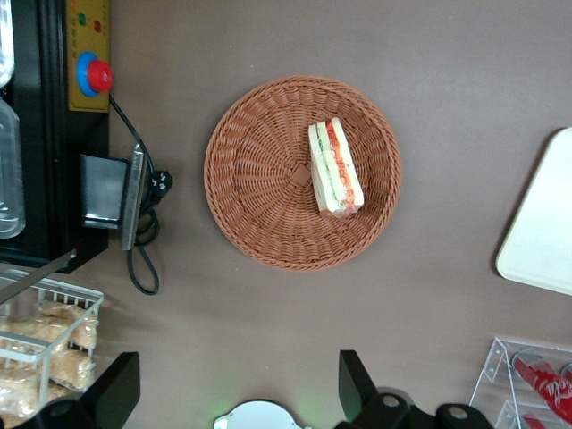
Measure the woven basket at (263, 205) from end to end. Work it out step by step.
Real span ~ 28.8 cm
Edge pixels: (302, 76), (302, 270)
Span in pixels = 270 - 76 = 194 px
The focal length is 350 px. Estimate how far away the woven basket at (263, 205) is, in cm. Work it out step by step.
Distance = focal length * real span / span in pixels = 350 * 28.8 / 194 = 52.0 cm
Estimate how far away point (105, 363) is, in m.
0.673
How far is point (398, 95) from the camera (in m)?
0.530
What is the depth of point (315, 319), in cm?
63.7
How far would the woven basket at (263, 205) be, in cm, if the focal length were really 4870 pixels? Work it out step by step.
Distance = focal length * real span / span in pixels = 4870 * 28.8 / 194 = 723.0 cm
